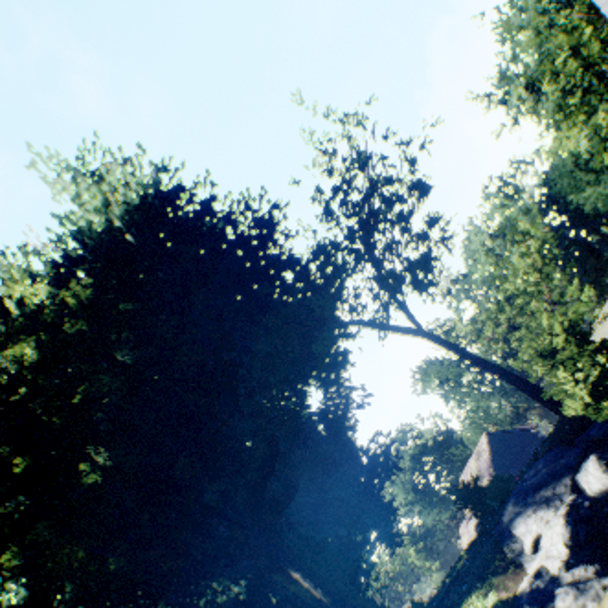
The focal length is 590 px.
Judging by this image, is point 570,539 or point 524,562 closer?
point 570,539

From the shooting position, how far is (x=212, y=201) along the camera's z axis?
3324 centimetres

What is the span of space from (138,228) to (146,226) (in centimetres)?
39

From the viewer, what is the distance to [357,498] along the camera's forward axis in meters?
48.5

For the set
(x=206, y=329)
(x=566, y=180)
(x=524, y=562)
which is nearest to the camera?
(x=524, y=562)

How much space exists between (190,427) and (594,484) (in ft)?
63.8

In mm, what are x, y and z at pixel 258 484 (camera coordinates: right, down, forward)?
(-2485, 10040, 31571)

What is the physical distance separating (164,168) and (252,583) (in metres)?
24.6

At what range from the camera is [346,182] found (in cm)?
3290

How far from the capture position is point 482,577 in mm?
16173

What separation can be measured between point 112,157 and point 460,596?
74.2 feet

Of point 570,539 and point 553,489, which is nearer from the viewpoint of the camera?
point 570,539

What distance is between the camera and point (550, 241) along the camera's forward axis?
69.0m

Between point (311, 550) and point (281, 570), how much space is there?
28.8 ft

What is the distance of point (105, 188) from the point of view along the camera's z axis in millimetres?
25837

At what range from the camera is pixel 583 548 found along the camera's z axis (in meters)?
13.7

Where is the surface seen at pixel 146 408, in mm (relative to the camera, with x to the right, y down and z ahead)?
(-7296, 5126, 28102)

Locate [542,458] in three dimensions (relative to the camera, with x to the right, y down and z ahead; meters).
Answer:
(8.27, 5.34, 18.95)

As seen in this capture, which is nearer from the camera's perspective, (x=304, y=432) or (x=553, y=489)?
(x=553, y=489)

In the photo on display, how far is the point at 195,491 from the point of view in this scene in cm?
2815

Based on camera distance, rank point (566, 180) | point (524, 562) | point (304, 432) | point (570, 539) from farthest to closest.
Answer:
point (566, 180), point (304, 432), point (524, 562), point (570, 539)

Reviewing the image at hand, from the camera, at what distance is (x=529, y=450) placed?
69428mm

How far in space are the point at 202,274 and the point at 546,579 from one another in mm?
21791
